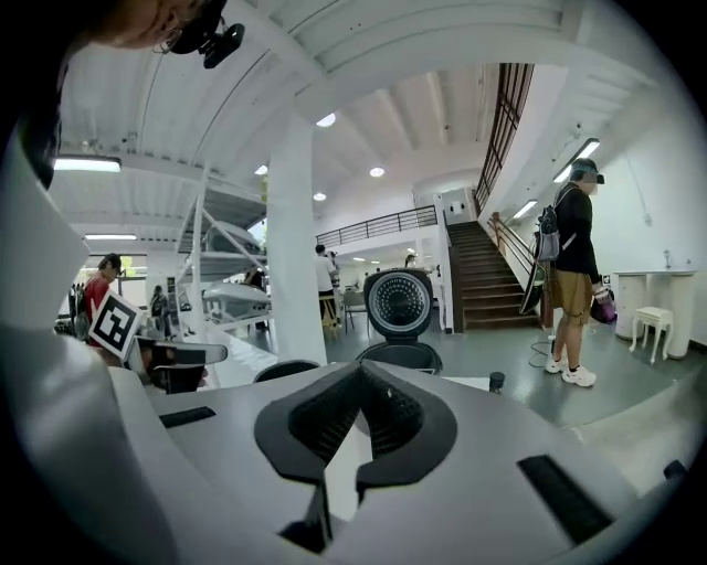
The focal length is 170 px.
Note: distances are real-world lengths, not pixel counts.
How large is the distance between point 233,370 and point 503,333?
3.062 metres

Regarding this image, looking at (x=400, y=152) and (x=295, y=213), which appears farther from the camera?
(x=400, y=152)

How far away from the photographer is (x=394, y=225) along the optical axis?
238.41 inches

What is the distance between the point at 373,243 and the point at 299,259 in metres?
5.607

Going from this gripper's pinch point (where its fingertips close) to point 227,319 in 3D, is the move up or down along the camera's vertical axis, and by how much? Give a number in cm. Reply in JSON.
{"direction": "down", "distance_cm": 17.5}

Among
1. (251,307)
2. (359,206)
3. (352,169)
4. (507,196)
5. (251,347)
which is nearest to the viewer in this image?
(251,307)

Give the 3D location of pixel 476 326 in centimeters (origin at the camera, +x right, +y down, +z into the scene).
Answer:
(177.8, 69.3, 222.8)

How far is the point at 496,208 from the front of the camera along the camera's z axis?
10.377ft

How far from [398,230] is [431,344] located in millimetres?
4840

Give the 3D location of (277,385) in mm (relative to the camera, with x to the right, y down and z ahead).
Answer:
(-41, 51, 69)

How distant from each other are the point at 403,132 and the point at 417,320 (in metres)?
5.744

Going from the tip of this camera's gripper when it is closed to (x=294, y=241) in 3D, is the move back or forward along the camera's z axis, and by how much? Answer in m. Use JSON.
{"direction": "forward", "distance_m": 0.898}

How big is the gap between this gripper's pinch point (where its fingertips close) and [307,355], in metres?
1.062

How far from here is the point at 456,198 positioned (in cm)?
515.2

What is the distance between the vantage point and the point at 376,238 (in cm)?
635.5

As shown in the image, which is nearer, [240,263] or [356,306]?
[240,263]

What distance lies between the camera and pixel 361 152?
4721 millimetres

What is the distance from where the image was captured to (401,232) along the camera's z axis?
233.42 inches

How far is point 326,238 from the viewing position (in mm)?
7291

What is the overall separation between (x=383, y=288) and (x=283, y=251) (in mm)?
672

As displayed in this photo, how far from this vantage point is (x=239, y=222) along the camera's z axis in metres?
1.291

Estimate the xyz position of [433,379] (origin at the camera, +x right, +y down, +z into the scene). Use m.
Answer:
(0.038, 0.052, 0.077)

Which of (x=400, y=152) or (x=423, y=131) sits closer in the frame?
(x=423, y=131)

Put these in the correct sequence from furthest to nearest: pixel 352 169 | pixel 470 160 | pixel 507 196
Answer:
pixel 352 169 > pixel 470 160 > pixel 507 196

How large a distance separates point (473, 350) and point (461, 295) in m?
0.818

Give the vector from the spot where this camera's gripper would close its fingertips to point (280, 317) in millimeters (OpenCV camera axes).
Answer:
(-510, 177, 882)

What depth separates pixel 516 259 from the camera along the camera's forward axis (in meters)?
2.558
